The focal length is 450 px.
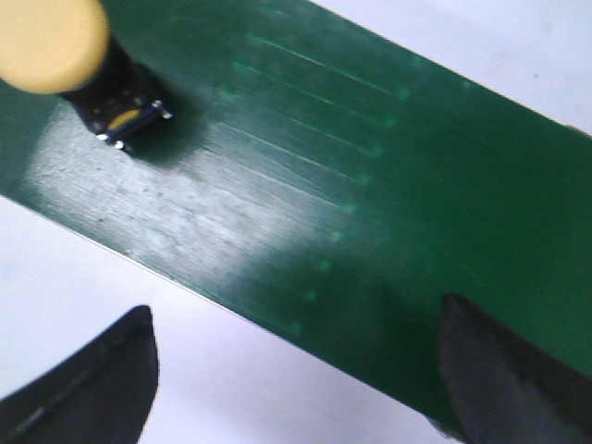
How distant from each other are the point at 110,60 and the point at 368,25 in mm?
182

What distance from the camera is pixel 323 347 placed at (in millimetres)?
203

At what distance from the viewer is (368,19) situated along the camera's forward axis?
28.6 cm

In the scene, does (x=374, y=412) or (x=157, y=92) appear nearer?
(x=157, y=92)

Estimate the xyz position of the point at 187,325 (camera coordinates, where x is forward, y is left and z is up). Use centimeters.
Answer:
(27.2, 6.3, -6.8)

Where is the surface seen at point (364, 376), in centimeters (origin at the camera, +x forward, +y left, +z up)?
(20.2, -3.2, -7.3)

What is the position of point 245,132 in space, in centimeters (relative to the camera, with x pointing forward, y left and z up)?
(20.9, 2.2, 3.6)

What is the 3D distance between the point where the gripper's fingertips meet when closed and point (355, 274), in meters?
0.093

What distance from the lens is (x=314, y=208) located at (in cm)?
20.7

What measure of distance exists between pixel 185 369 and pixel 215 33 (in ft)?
0.610

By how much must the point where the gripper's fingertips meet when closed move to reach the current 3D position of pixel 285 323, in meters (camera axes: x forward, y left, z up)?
(0.087, 0.006, -0.018)

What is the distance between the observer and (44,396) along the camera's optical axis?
2.93 inches

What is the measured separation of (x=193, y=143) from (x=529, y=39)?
0.227m

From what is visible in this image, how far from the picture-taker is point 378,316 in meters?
0.204

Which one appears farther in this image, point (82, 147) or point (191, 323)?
point (191, 323)

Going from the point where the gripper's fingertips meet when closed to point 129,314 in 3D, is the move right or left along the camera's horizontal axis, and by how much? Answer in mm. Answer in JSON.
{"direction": "left", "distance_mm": 40}

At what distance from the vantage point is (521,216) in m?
0.211

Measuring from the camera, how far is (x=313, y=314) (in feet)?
0.668

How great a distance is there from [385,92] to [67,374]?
17.7cm

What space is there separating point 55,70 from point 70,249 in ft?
0.537

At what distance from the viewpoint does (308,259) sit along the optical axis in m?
0.206

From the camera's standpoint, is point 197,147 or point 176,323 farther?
point 176,323

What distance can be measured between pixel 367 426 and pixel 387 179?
153 millimetres

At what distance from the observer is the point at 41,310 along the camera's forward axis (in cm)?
26.8

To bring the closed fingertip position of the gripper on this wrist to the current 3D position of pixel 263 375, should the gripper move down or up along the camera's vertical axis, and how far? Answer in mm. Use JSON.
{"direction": "down", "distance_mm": 65}
